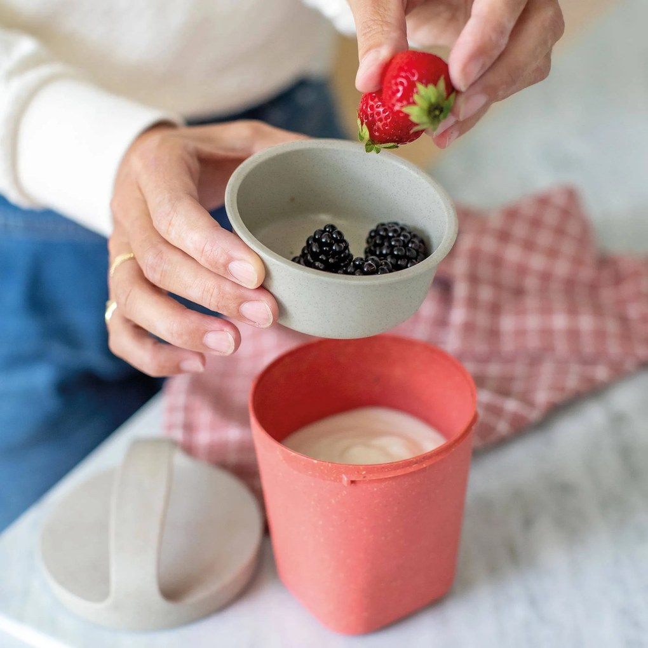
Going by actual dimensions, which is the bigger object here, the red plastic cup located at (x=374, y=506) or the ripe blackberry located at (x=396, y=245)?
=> the red plastic cup
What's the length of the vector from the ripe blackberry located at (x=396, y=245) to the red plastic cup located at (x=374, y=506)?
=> approx. 10.4 cm
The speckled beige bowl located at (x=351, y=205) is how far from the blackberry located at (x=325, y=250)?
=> approx. 5.0 cm
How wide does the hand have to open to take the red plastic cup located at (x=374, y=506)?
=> approx. 8.7 cm
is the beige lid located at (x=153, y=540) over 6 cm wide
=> yes
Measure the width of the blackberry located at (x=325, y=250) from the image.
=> approx. 2.3 cm
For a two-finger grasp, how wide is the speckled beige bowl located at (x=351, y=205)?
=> approx. 9.3 cm
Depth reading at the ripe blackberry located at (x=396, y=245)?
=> approx. 47.7 cm
